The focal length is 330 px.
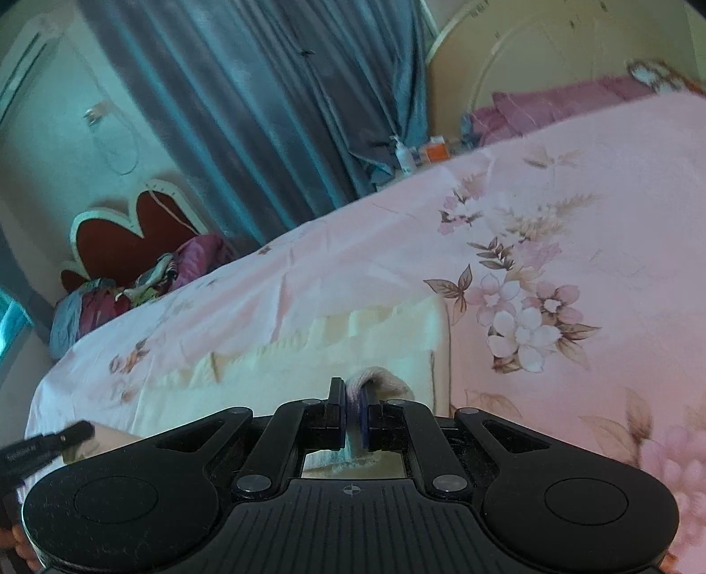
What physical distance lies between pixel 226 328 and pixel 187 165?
1351 millimetres

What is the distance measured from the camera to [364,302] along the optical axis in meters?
0.34

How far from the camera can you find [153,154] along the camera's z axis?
1.41 m

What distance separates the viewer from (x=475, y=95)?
1248 millimetres

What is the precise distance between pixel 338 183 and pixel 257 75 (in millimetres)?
630

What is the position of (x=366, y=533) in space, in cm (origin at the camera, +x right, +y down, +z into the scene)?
(0.2, 4.0, 4.3)

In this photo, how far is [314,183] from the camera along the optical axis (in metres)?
1.52

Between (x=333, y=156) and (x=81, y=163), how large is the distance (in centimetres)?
150.7

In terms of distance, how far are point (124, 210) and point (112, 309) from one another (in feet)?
1.90

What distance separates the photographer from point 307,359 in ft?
1.01

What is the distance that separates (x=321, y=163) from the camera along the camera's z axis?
1.42 m

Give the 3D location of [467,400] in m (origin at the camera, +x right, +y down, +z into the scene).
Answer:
(0.084, 0.082, 0.224)

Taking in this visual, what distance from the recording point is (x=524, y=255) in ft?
0.94

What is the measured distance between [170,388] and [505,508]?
0.43 metres

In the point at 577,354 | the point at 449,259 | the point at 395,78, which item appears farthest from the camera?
the point at 395,78

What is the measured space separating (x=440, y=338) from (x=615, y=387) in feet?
0.48

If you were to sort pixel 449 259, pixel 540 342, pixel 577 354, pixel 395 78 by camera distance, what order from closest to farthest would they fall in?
pixel 577 354 < pixel 540 342 < pixel 449 259 < pixel 395 78

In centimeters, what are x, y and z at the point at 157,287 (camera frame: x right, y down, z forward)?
(-97.8, -1.1, 147.1)

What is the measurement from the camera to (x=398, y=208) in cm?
43.0

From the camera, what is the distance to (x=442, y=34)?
108.5 centimetres

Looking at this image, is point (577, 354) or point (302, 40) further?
point (302, 40)

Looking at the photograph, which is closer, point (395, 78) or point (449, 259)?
point (449, 259)

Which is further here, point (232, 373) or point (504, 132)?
point (504, 132)
